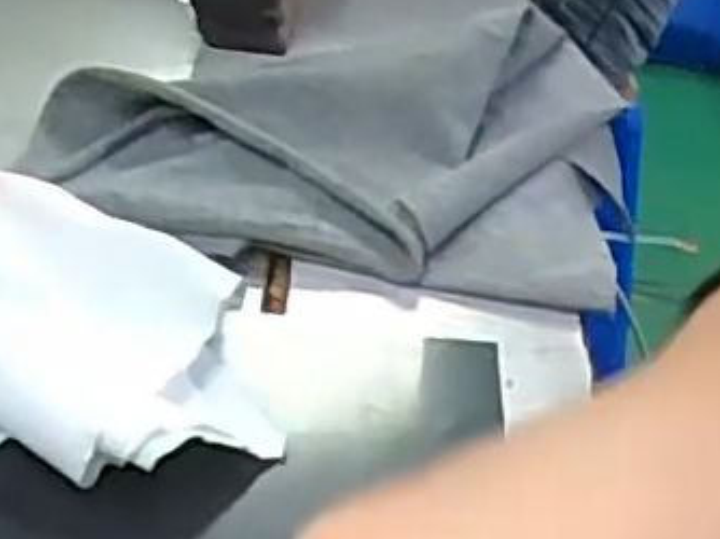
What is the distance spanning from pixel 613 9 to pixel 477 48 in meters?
0.875

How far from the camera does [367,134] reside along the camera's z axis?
39.4 cm

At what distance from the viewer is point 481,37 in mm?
426

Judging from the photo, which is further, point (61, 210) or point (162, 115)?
point (162, 115)

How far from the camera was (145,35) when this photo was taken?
0.469m

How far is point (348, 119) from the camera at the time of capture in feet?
1.300

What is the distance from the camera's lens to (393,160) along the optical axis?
1.276 feet

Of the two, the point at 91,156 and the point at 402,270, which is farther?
the point at 91,156

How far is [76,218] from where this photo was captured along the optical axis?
1.071 feet

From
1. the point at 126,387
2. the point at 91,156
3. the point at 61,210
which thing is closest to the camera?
the point at 126,387

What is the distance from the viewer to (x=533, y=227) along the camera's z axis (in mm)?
379

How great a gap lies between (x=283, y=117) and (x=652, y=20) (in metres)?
0.967

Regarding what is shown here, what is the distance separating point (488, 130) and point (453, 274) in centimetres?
8.5

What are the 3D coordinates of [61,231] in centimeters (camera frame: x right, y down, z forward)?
(-7.4, -1.0, 32.2)

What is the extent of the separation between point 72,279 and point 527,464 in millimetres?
164

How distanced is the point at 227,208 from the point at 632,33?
3.286ft

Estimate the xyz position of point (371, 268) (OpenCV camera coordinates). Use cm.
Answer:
(0.3, 0.0, 35.8)

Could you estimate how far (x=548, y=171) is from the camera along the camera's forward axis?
40.6 centimetres

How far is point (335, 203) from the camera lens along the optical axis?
373mm

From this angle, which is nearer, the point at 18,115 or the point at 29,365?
the point at 29,365

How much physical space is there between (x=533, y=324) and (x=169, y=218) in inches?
4.10

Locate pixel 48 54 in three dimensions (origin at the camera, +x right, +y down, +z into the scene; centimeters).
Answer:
(-10.8, -7.4, 44.3)

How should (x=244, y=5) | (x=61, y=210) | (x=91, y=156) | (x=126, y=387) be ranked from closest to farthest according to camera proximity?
(x=126, y=387), (x=61, y=210), (x=91, y=156), (x=244, y=5)
